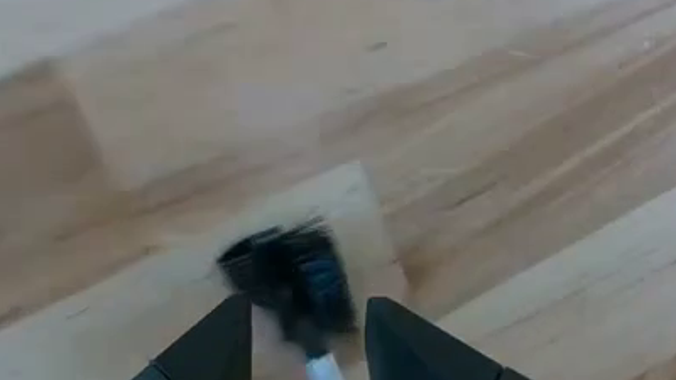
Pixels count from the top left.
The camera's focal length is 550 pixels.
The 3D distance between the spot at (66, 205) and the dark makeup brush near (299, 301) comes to 52 mm.
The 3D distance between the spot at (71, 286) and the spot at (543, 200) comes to 109 mm.
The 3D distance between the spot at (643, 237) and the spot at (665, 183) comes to 15 mm.
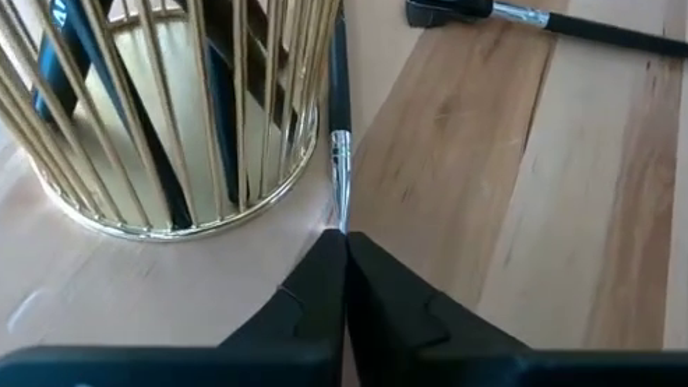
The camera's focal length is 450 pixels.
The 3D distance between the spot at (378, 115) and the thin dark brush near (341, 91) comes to 13 mm.
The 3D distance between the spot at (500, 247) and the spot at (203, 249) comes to 72 mm.
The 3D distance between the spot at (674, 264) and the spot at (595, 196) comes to 24 mm.
